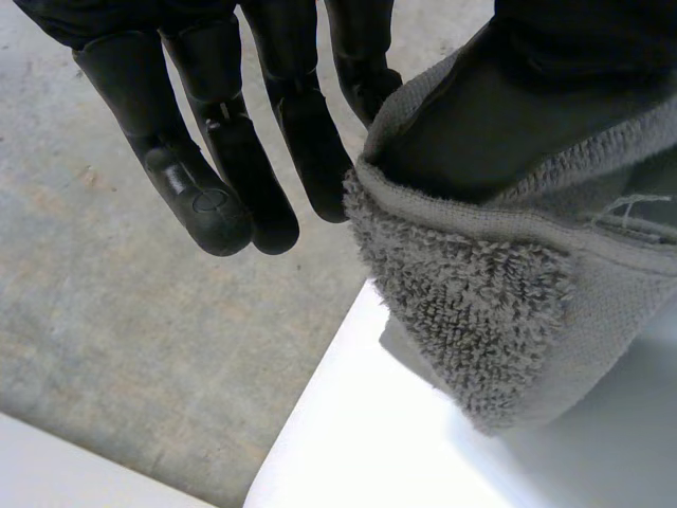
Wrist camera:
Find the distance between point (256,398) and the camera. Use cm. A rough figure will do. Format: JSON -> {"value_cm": 61}
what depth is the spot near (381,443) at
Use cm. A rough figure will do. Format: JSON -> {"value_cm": 35}
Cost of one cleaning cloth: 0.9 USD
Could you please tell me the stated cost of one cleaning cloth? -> 0.9 USD
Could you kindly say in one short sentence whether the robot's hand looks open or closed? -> The hand looks open, with its visible black fingers extended.
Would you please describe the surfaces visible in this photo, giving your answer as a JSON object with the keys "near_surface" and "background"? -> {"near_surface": "smooth white surface", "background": "grey-beige concrete-like floor"}
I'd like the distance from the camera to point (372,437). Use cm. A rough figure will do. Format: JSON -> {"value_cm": 37}
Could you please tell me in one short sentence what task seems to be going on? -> The robot seems to be handling a grey towel, perhaps to fold or move it.
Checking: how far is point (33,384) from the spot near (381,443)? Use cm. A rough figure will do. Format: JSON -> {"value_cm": 48}
